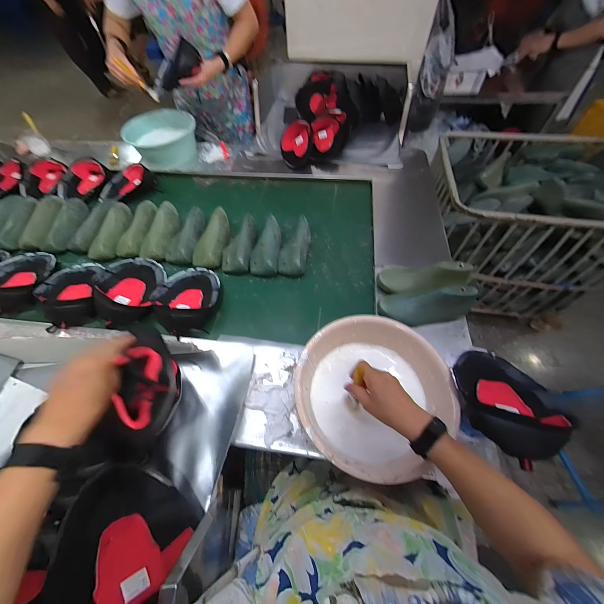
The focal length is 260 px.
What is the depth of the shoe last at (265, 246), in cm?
89.8
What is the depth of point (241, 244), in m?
0.866
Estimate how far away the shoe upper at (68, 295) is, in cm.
80.6
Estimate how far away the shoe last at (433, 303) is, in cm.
68.9
